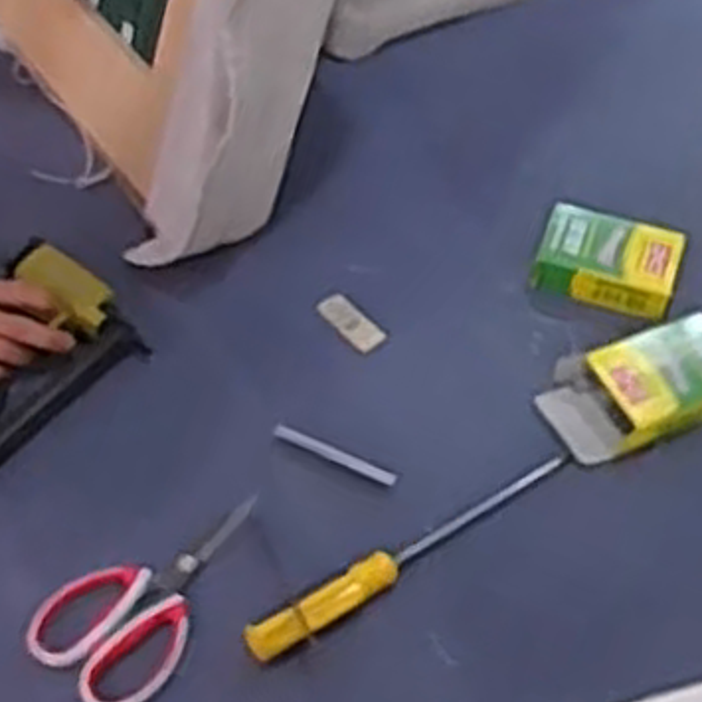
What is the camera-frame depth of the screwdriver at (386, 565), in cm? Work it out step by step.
Edge pixels: (247, 652), (569, 460)
Physical size parallel to the image plane ~ 26.7 cm
Apparent size = sqrt((569 - 247)**2 + (652 - 460)**2) = 375 px
Focal length ~ 1370 px
Distance = focal length * physical size / apparent size = 1370 * 26.7 / 375 = 97.5 cm
